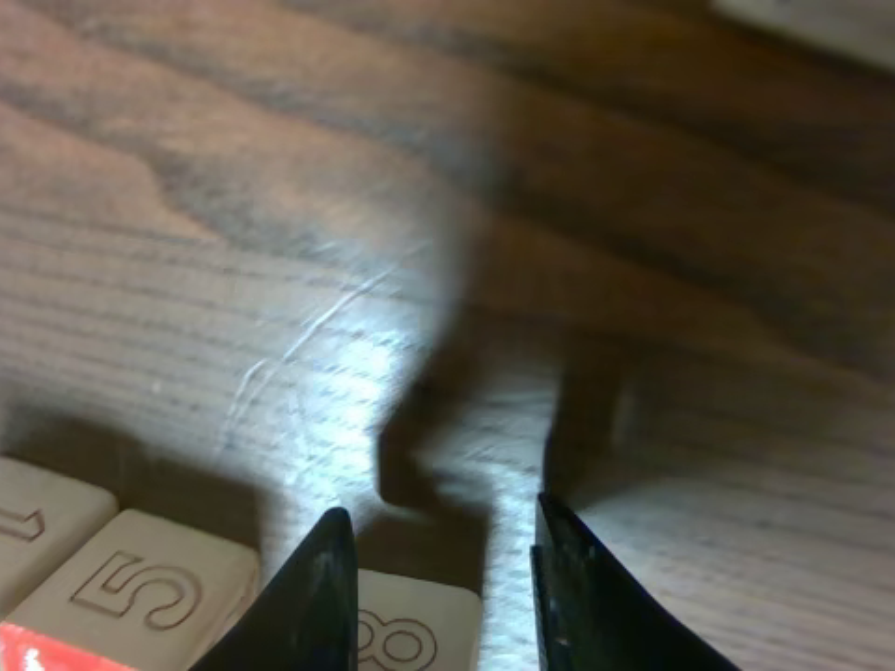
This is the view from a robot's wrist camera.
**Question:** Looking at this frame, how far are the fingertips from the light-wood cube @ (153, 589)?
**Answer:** It's 1.9 inches.

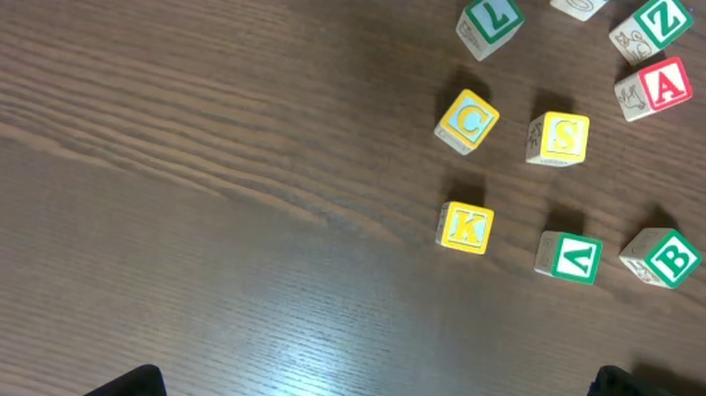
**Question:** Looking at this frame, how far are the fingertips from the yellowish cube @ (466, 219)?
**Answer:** It's 8.1 inches.

